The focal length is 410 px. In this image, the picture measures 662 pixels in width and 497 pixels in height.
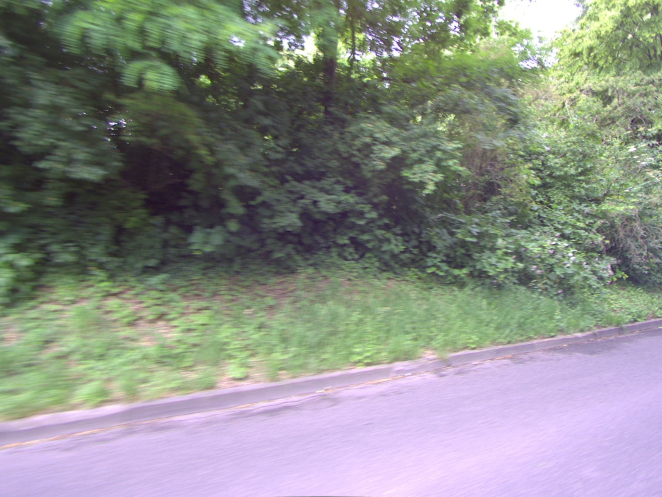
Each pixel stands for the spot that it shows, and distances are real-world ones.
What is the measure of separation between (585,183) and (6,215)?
13.1 metres

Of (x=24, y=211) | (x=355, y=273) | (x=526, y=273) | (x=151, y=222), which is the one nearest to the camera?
(x=24, y=211)

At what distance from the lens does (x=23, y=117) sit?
14.5 ft

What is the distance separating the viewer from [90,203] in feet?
21.1

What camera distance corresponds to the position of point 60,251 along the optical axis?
5166 millimetres

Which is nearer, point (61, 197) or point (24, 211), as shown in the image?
point (24, 211)

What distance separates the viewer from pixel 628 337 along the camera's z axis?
25.1 ft

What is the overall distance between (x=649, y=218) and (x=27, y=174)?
16.4 metres

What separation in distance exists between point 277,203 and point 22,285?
3.52 meters

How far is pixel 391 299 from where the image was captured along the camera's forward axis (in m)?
6.81

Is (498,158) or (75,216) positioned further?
(498,158)

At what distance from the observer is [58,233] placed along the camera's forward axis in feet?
17.9

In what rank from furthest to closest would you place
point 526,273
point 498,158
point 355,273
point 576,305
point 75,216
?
point 498,158, point 526,273, point 576,305, point 355,273, point 75,216

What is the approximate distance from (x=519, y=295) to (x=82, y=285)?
24.5ft

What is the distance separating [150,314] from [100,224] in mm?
1538

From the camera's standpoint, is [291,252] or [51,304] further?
[291,252]

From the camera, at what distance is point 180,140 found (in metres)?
5.17

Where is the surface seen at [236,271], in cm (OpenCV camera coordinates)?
(-151, 36, 650)

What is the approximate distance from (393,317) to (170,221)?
393cm

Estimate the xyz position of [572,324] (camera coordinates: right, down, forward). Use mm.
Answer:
(4525, 1364, 7694)

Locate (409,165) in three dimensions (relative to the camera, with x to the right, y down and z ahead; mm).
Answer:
(1329, -1356, 6917)

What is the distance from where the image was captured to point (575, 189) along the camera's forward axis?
12.2 m

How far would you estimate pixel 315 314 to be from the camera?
5.67 metres
